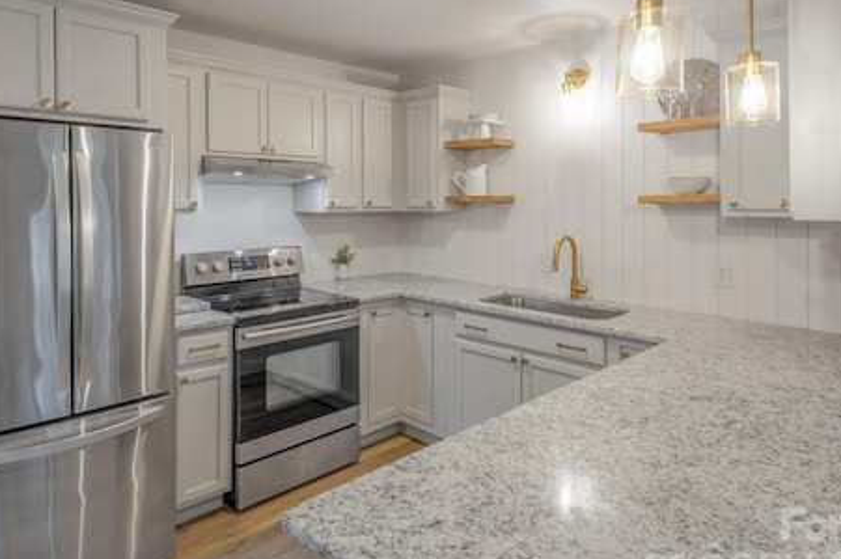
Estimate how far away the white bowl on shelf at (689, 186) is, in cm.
277.1
